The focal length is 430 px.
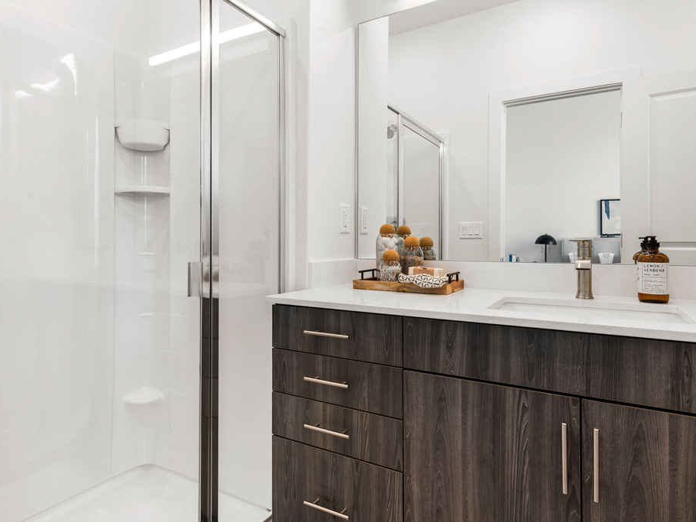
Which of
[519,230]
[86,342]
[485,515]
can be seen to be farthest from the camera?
[519,230]

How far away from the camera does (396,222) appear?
1922 mm

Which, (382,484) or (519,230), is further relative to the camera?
(519,230)

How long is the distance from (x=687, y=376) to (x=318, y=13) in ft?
5.54

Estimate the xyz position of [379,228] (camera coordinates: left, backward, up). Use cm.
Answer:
(-14, -196, 15)

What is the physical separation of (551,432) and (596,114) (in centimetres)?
110

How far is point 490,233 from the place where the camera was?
168cm

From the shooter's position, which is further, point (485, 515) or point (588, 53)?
point (588, 53)

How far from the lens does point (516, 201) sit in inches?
63.9

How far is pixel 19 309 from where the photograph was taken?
119 centimetres

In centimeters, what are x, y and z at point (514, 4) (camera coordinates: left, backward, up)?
(-63, -162, 97)

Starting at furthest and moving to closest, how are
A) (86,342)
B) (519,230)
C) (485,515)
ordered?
(519,230), (86,342), (485,515)

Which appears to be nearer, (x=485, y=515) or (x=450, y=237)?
(x=485, y=515)

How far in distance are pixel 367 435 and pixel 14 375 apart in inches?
39.8

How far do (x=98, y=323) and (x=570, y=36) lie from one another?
6.22ft

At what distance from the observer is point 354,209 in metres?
1.96

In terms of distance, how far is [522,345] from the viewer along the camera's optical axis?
1042mm

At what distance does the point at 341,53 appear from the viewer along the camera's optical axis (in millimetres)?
1853

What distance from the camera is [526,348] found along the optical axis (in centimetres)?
104

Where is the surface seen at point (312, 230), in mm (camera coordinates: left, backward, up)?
(140, -1688, 121)

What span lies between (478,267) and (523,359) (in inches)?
27.5

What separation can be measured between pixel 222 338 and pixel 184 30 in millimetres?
1032

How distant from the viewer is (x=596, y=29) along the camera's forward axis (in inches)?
58.1
